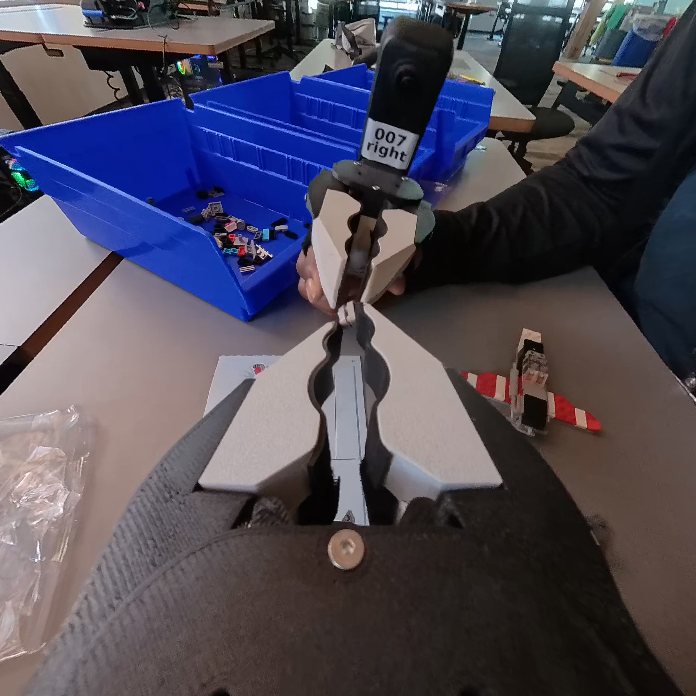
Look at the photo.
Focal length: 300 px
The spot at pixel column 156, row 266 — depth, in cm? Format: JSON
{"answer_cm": 30.5}
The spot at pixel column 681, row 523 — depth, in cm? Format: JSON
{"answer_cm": 20.4}
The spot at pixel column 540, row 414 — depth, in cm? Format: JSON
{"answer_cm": 22.7}
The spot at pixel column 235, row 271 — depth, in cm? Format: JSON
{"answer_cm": 33.8}
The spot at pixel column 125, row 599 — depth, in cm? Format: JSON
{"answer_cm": 4.5}
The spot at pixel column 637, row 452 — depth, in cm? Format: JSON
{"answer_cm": 23.4}
